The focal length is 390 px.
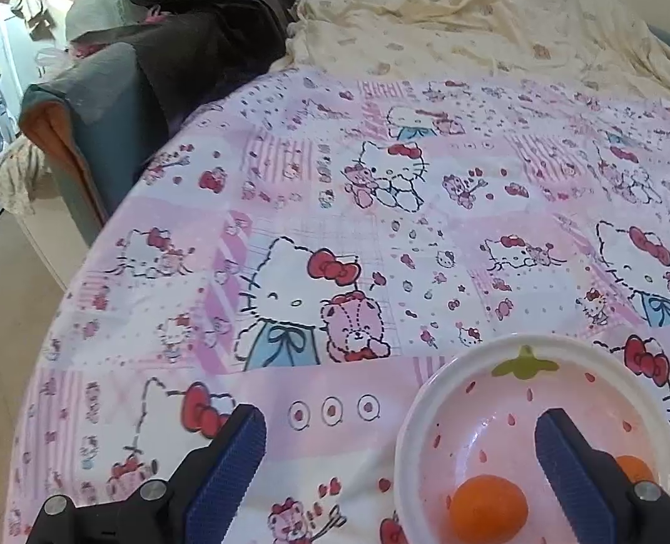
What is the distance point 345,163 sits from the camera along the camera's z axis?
1.406 ft

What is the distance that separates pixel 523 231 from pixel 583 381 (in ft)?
0.55

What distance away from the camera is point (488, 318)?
10.54 inches

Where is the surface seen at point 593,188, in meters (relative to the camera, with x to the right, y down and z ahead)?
(0.299, -0.107, 0.373)

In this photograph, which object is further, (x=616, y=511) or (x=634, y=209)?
(x=634, y=209)

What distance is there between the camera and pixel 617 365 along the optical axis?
8.49 inches

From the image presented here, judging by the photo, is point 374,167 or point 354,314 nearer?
point 354,314

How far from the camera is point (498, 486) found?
167mm

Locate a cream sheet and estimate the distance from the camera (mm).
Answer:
[460,25], 1018 mm

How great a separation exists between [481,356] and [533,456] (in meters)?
0.08

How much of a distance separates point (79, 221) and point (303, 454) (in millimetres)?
383

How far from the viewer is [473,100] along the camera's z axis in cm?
57.6

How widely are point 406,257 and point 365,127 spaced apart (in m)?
0.26

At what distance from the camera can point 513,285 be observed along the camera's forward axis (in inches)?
11.39

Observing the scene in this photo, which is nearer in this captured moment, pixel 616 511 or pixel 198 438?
pixel 616 511

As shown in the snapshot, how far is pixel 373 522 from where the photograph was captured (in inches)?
7.26

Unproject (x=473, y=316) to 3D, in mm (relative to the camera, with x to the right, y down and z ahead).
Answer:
(102, 33, 272)

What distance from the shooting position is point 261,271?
317 mm
